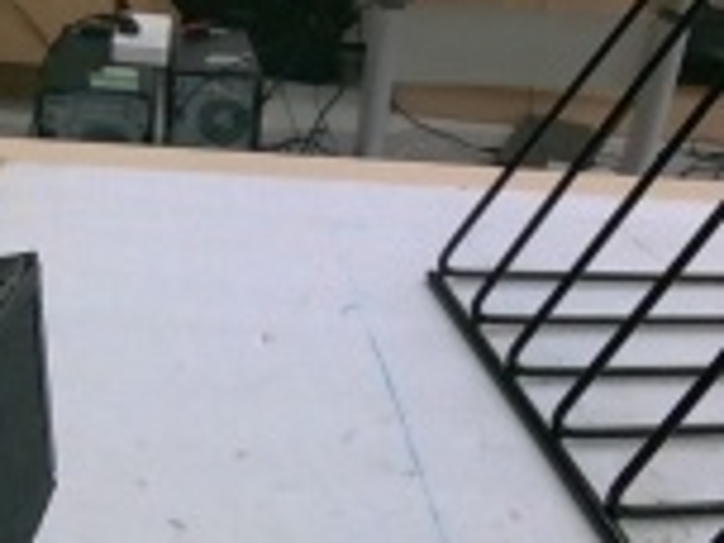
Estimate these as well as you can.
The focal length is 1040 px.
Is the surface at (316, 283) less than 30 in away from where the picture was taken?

yes

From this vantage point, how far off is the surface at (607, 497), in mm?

251 mm

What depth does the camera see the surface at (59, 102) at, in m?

1.486 m

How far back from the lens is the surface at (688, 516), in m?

0.261 m

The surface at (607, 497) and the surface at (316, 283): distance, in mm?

136 mm

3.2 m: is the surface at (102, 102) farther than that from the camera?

no

